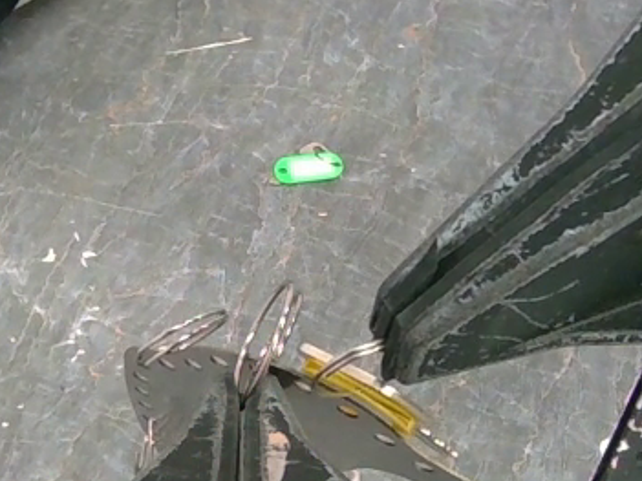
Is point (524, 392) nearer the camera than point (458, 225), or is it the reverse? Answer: point (458, 225)
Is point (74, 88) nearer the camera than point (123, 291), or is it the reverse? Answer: point (123, 291)
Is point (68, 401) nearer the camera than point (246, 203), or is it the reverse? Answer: point (68, 401)
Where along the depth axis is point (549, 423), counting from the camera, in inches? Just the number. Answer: 18.4
